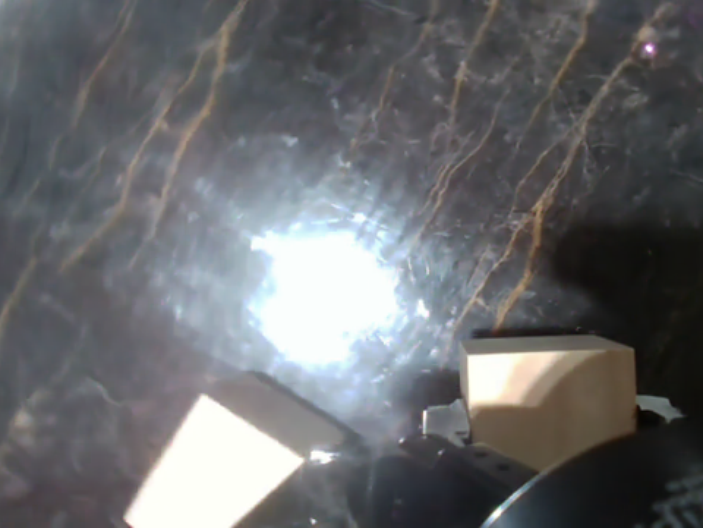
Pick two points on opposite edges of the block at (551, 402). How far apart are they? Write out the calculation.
Real span: about 4.7 cm
Endpoints: (467, 405), (635, 400)
Apparent span = sqrt((635 - 467)^2 + (405 - 400)^2) = 168 px
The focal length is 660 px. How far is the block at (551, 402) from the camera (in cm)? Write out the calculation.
Depth = focal length * real span / apparent span = 660 * 4.7 / 168 = 18.5 cm
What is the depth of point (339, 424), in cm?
27.0
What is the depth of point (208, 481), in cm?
22.1
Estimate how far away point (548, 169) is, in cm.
27.0
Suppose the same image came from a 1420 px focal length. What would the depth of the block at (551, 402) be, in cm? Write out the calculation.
Depth = focal length * real span / apparent span = 1420 * 4.7 / 168 = 39.7 cm
